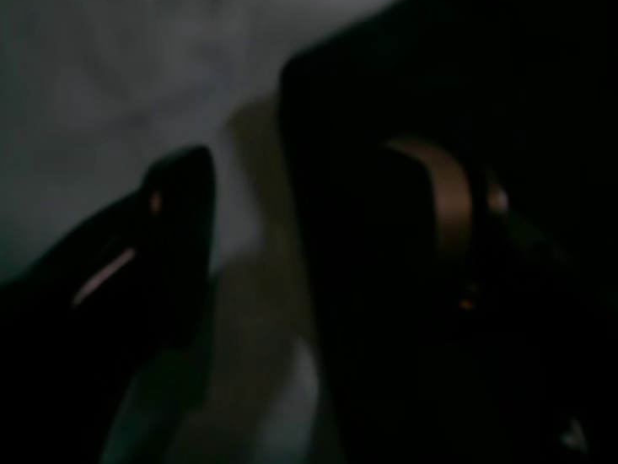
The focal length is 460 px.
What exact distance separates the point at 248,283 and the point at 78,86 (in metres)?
0.07

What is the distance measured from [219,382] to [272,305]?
28 mm

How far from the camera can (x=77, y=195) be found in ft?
0.43

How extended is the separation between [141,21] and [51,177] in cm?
5.2

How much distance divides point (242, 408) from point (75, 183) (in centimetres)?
8.2

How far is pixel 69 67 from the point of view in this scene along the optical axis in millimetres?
131

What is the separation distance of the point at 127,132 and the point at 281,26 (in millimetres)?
54

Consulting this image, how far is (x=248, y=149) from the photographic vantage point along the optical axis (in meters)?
0.13

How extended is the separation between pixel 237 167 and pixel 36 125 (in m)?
0.06

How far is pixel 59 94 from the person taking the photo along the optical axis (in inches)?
5.17

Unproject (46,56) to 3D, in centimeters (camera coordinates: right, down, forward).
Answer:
(-7.5, -5.0, 13.1)

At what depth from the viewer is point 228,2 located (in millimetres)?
132

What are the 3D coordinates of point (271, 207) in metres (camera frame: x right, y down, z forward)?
(-0.011, -0.007, 0.134)

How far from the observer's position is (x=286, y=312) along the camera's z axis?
0.14 metres

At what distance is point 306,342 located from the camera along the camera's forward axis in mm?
137

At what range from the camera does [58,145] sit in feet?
0.43

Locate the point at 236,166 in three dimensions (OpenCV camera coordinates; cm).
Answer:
(-2.1, -1.9, 13.4)

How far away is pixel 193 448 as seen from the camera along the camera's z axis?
0.454 ft
